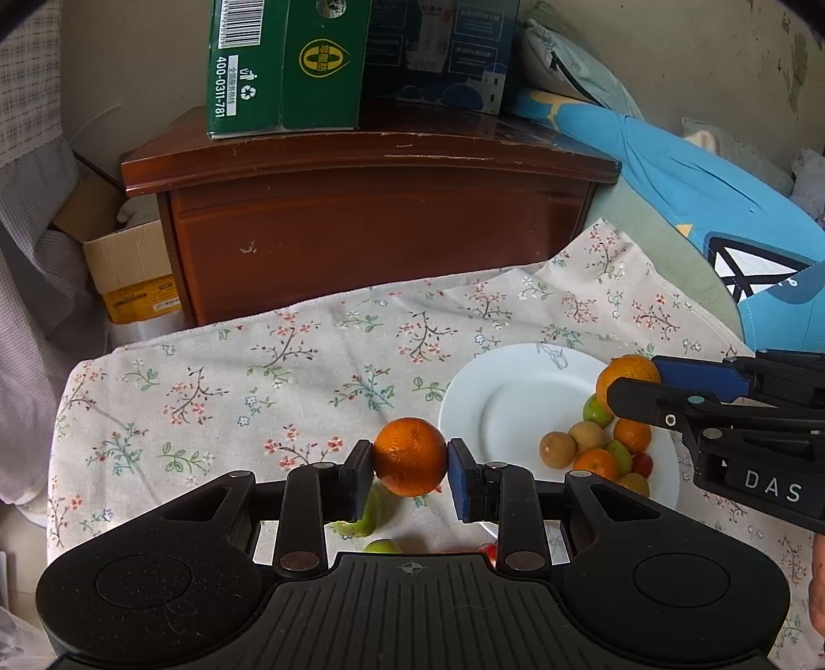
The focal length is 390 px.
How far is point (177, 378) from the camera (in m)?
0.274
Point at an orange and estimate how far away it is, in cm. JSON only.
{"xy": [411, 450], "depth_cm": 13.6}
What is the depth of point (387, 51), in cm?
41.0
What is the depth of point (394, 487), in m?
0.137
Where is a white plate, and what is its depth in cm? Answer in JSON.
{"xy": [514, 394], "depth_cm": 30.4}
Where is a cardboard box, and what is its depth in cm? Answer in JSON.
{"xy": [284, 61], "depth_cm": 19.7}
